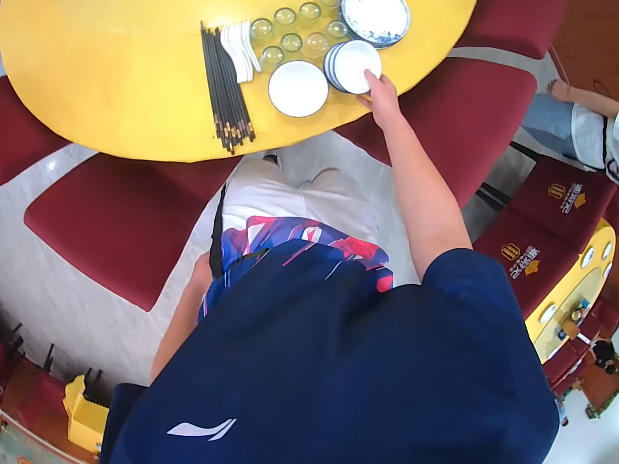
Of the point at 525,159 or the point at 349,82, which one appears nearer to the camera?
the point at 349,82

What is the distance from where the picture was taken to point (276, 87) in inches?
18.51

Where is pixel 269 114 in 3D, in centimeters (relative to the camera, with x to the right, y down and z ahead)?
(-8.9, -26.3, 58.1)

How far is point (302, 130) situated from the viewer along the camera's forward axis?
61.1cm

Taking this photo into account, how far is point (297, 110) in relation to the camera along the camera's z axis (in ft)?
1.659

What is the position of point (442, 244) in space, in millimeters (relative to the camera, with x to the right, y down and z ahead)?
(171, 17, 329)

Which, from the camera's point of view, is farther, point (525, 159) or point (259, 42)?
point (525, 159)

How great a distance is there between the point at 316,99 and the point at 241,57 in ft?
0.625

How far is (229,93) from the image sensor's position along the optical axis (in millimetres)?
539

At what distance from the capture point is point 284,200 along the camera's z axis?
57.8 cm

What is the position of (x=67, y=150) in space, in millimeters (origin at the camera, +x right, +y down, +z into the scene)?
(-1363, -454, 1079)

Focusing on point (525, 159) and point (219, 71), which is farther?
point (525, 159)

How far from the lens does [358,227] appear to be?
60.5 cm

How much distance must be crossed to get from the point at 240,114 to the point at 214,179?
1.126 ft

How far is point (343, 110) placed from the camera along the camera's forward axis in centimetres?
59.5

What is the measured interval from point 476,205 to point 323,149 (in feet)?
3.740

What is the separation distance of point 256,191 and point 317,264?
29.3 centimetres

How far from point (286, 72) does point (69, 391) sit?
9.331ft

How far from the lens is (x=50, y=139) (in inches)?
21.26

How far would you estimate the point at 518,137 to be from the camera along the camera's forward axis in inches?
52.11

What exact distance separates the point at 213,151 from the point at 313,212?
27.1cm
